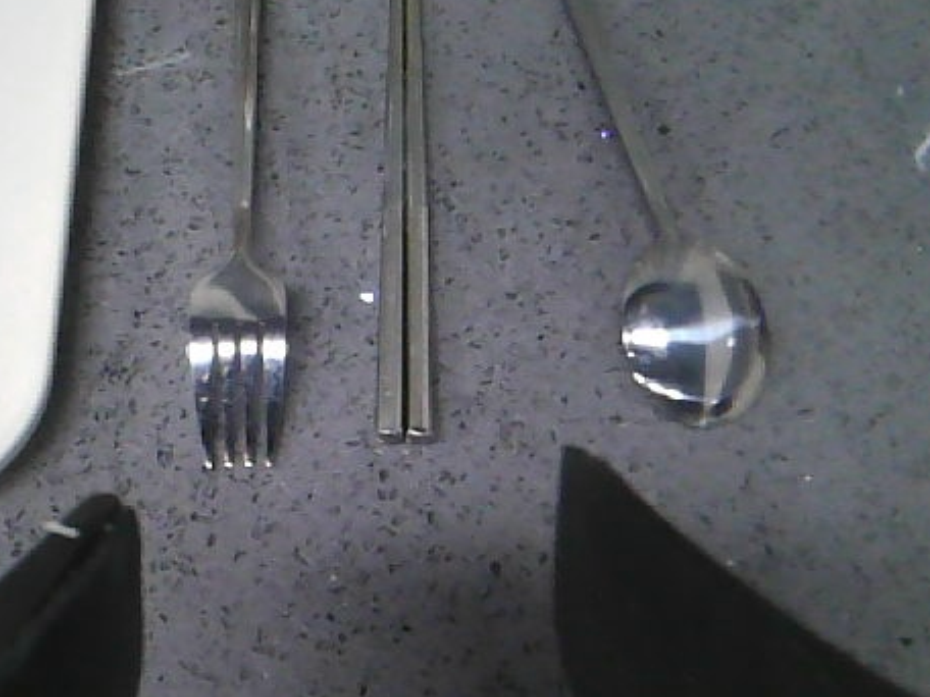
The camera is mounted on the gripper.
Q: What forward advance puts the fingertips level with the fork at 239,300? Answer in centimetres. A rough figure will do.
A: 14cm
Q: Figure out whether the fork at 239,300 lies left or right of the hand.
A: left
